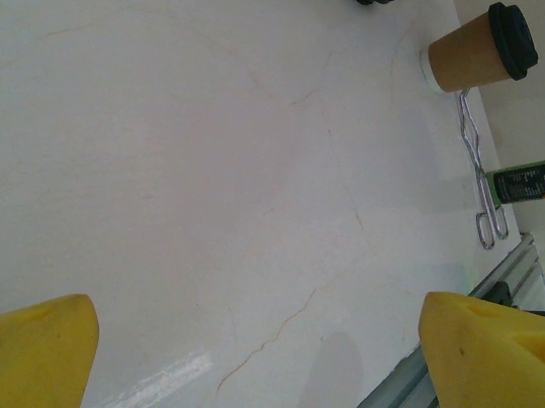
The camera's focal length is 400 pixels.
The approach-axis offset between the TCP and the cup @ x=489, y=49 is 0.364 m.
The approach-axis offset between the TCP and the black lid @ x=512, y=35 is 0.357 m.
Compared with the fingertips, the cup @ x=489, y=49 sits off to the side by 0.250 m to the right.
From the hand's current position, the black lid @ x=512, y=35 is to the right.
